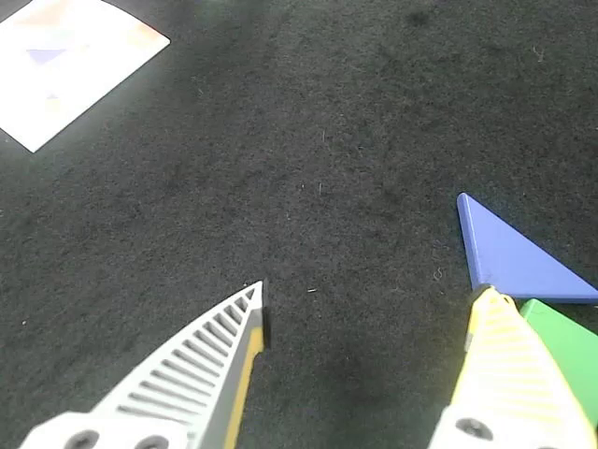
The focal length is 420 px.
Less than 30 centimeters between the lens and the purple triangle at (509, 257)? Yep.
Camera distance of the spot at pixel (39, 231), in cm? 18.6 centimeters.
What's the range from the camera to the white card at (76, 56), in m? 0.233 meters.
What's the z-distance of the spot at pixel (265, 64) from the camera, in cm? 22.9 centimeters.
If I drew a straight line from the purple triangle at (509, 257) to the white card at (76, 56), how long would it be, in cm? 23.7 centimeters.
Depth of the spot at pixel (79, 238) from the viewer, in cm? 18.4 centimeters.
